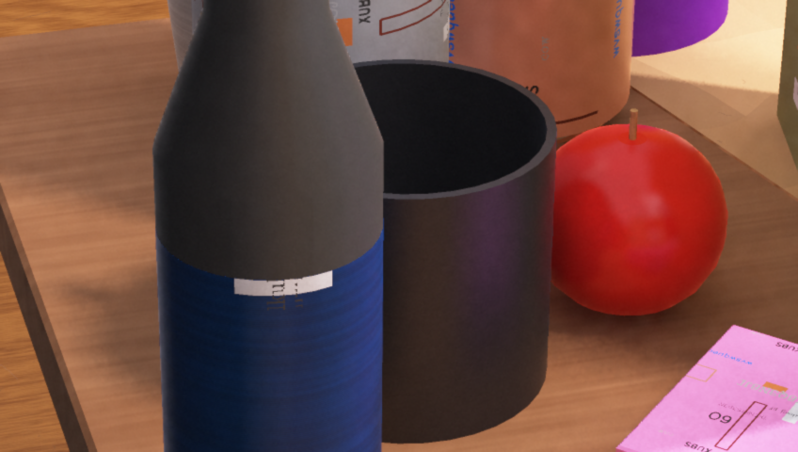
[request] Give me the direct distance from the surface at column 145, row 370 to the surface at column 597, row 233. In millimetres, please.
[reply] 150
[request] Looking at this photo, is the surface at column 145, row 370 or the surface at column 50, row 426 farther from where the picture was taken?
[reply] surface at column 50, row 426
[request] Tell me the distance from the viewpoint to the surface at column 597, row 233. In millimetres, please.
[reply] 880
